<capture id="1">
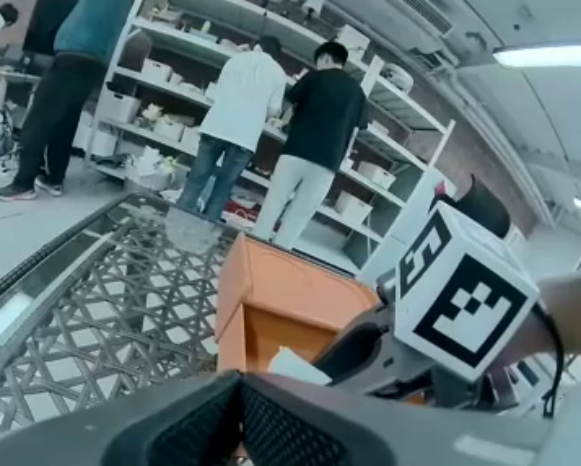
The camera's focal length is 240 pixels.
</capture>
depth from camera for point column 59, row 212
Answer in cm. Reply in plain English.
Roughly 117.5cm from the viewpoint.
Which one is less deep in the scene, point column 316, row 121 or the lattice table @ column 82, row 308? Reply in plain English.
The lattice table @ column 82, row 308 is closer to the camera.
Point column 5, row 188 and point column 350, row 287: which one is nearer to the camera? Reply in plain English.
Point column 350, row 287, I think.
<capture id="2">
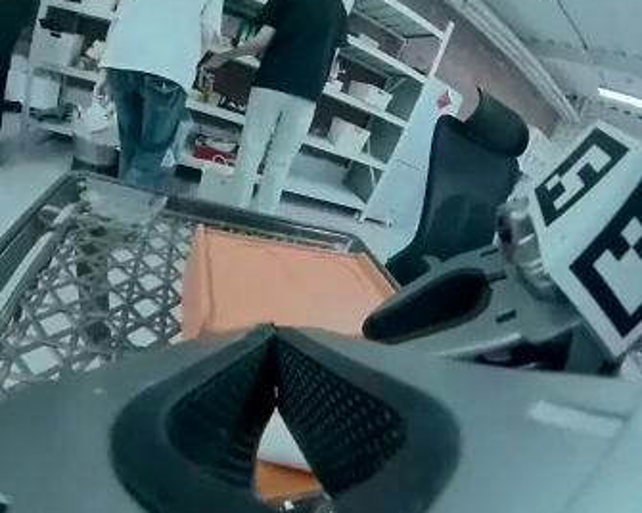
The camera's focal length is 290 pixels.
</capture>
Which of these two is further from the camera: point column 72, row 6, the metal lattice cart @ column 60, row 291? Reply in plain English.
point column 72, row 6
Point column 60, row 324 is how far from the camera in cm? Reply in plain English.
It's 22.5cm away.
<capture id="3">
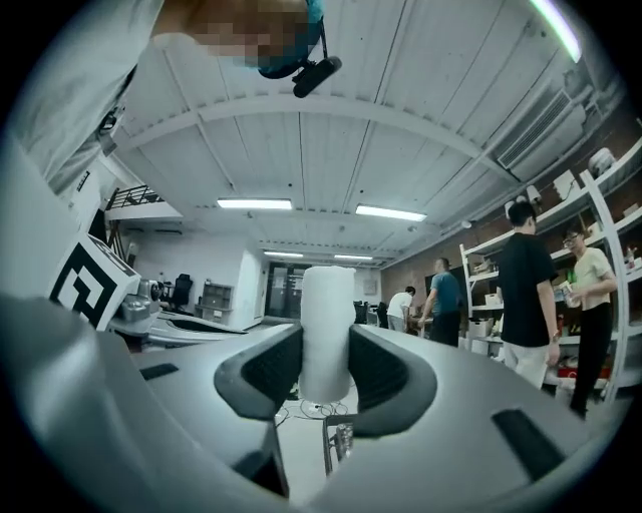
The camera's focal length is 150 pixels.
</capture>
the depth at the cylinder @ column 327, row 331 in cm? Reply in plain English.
9.4cm.
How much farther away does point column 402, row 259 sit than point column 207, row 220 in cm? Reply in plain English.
Approximately 125.9cm.
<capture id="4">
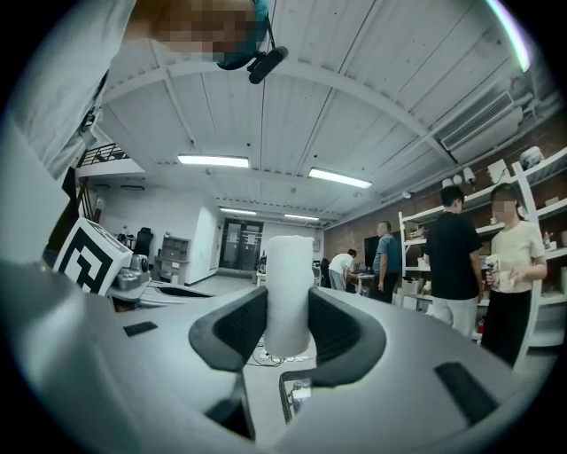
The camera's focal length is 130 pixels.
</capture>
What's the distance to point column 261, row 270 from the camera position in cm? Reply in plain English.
Somewhere near 258.8cm.
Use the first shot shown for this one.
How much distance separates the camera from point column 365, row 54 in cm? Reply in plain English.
Approximately 244.1cm.
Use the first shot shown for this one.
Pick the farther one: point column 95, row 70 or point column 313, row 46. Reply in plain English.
It's point column 313, row 46.
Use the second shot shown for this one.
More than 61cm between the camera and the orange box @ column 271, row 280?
No.
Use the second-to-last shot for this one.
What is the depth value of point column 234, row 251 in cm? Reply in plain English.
Its depth is about 373.1cm.
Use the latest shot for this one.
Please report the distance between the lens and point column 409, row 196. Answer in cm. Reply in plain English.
I'd estimate 179.7cm.
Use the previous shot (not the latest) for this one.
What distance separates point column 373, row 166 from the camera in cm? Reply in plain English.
Approximately 184.0cm.
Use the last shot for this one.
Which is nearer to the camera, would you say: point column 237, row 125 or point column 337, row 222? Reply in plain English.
Point column 237, row 125 is nearer.
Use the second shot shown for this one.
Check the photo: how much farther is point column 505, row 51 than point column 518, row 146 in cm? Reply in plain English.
About 181.8cm.
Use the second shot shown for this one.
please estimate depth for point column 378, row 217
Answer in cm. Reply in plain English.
Close to 289.3cm.
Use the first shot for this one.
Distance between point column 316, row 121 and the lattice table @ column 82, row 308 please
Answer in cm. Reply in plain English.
152.9cm
